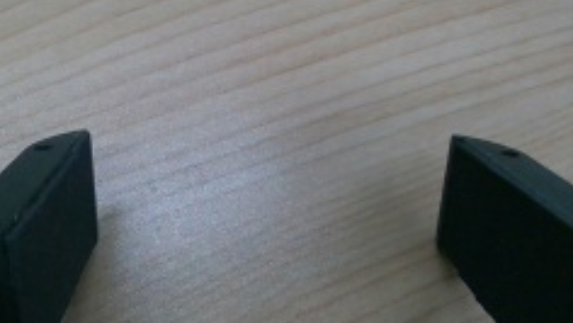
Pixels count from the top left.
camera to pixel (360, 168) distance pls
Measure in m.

0.121

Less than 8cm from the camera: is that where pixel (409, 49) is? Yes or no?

no

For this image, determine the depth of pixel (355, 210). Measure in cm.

11.7

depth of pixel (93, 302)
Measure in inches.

4.0

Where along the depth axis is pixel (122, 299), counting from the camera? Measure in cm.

10.2

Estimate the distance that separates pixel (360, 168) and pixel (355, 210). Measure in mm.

10

